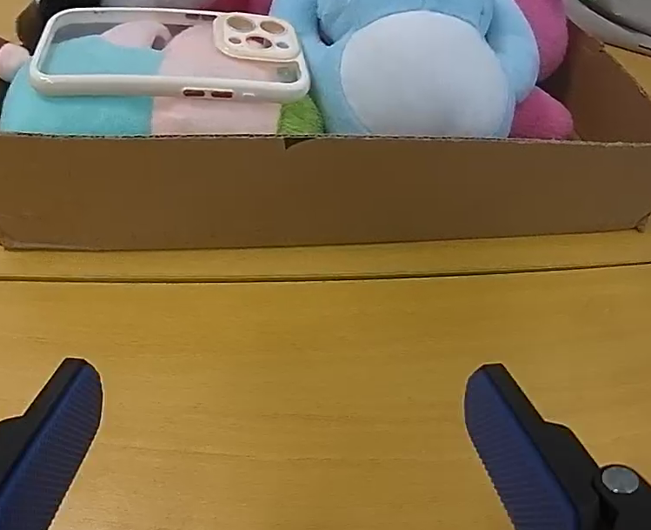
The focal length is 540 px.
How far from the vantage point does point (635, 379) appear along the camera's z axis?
10.15 inches

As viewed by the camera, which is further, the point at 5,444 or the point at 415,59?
the point at 415,59

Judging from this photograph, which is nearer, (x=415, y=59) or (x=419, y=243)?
(x=415, y=59)

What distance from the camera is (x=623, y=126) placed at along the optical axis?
1.137 ft

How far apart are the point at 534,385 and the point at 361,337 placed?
3.68 inches

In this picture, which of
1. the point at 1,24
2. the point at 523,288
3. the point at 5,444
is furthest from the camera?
the point at 1,24

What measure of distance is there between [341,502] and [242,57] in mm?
217

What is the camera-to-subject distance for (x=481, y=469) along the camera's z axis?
22.2cm

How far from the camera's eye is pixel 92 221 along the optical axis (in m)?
0.25

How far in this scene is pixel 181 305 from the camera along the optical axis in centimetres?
26.5

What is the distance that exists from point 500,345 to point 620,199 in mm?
135

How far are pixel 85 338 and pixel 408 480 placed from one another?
0.548 feet

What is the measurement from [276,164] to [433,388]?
130 millimetres

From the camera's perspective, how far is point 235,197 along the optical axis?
0.836 ft

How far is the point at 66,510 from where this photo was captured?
0.615 ft

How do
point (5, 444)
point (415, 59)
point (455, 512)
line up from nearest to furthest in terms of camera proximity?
point (5, 444) → point (455, 512) → point (415, 59)

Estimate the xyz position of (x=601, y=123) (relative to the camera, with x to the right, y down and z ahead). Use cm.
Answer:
(22.2, -10.6, 37.2)

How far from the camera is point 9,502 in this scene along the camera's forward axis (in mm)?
66

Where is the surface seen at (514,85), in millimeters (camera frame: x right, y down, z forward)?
(121, -110, 308)

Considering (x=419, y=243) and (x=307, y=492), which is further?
(x=419, y=243)

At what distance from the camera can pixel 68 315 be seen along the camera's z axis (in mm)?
251

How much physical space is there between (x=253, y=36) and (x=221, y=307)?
0.475ft

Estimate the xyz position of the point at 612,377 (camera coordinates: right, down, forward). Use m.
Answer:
(0.158, 0.064, 0.258)
